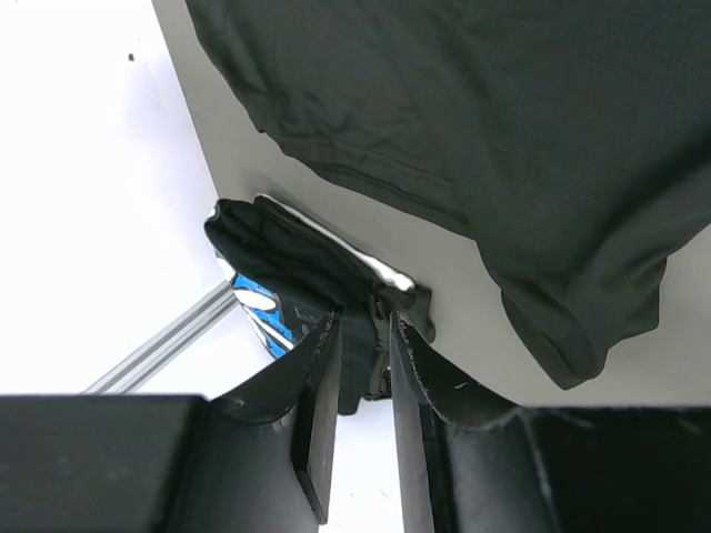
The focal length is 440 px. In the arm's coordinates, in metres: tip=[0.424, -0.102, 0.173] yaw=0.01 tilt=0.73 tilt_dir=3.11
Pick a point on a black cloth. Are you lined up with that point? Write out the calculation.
Black cloth: at (541, 128)
Going straight down, the gripper lands at: (557, 143)
Error right in the picture ≈ -0.010 m
Error up in the picture ≈ 0.004 m
Picture right, in the arm's axes = (cos(yaw), sin(yaw)) = (cos(0.01), sin(0.01)) = (1.000, 0.010)
Picture up, in the arm's axes = (-sin(yaw), cos(yaw)) = (-0.010, 1.000)
Move = error right × picture right + error up × picture up = -0.010 × (1.000, 0.010) + 0.004 × (-0.010, 1.000) = (-0.010, 0.004) m
Target = tip + move = (0.424, -0.102) + (-0.010, 0.004) = (0.414, -0.098) m
Length of the move = √((-0.010)² + 0.004²) = 0.011 m
Lined up (within 0.02 m)? 0.011 < 0.02, so yes
